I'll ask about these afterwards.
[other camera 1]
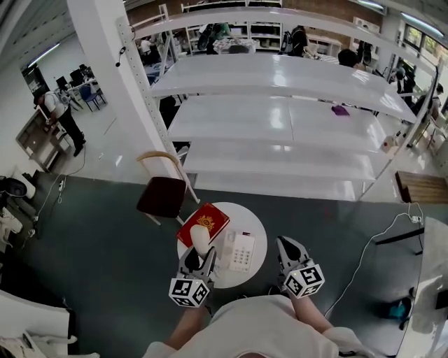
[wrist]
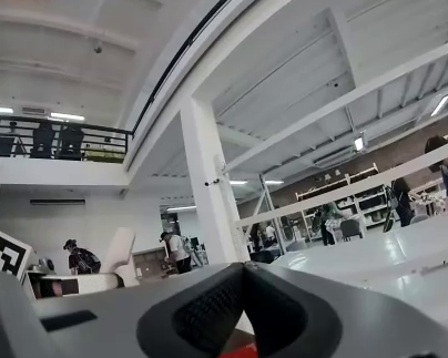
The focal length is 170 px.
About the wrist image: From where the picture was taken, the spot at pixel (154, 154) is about 2.43 meters away.
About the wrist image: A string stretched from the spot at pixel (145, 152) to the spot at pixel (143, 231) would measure 2.75 meters.
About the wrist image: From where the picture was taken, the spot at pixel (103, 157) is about 3.46 meters away.
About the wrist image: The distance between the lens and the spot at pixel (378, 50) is 1.27 meters.
